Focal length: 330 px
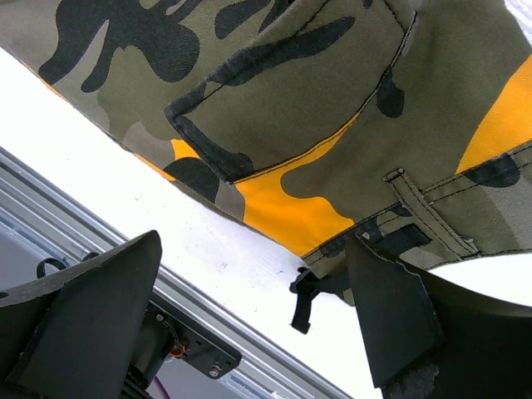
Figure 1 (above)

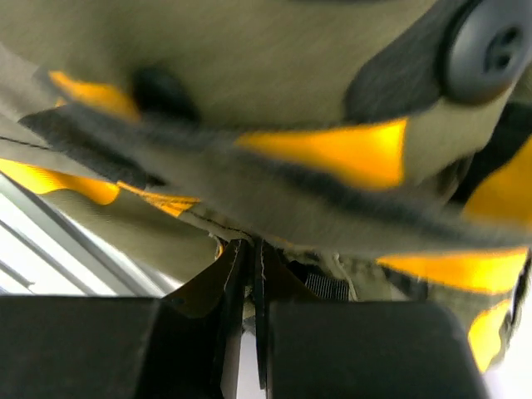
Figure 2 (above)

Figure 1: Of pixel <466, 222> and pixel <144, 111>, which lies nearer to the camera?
Pixel <466, 222>
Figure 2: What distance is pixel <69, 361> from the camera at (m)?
0.030 meters
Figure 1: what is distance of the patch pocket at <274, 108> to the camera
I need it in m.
0.142 meters
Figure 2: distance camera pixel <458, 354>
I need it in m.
0.032 meters
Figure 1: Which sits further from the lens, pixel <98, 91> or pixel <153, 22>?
Pixel <98, 91>
